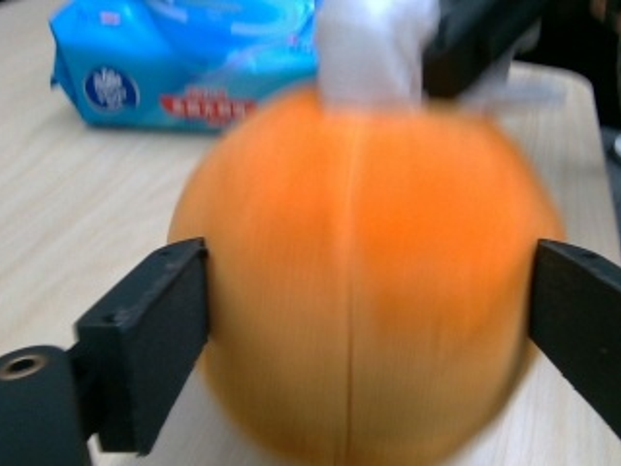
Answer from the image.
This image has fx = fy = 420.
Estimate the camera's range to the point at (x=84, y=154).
28 centimeters
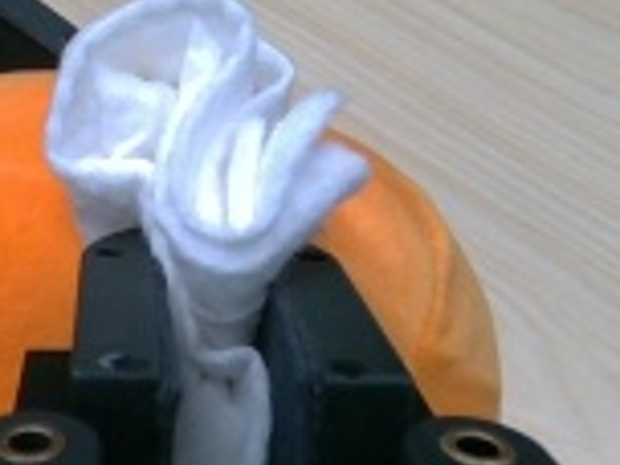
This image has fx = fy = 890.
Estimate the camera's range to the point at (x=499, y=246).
29 centimeters
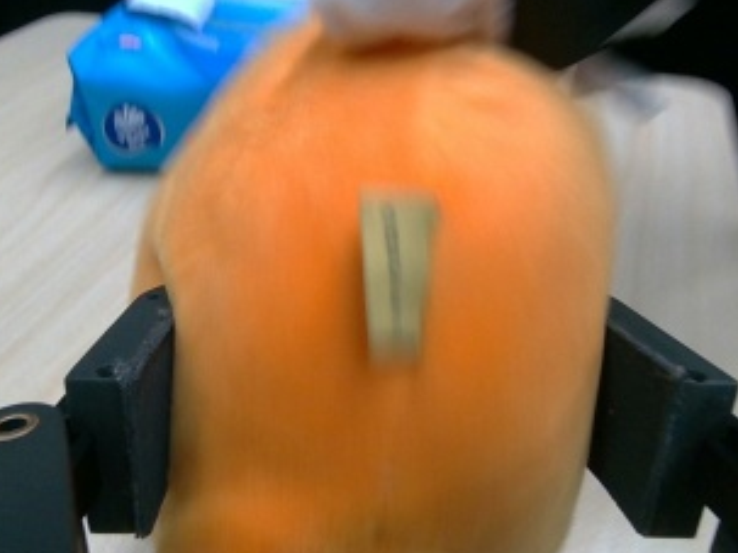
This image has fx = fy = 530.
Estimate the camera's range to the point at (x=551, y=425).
7 centimeters
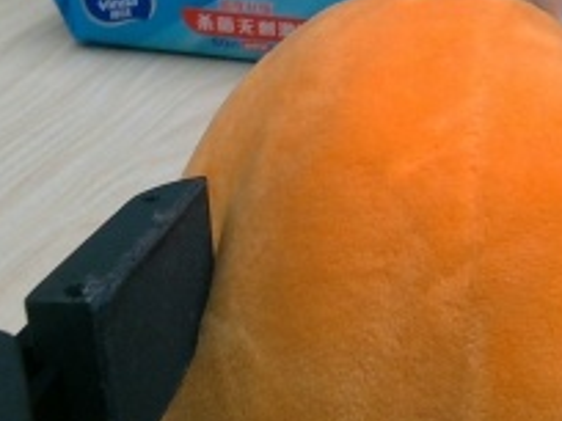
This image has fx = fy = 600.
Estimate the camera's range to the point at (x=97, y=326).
7 centimeters
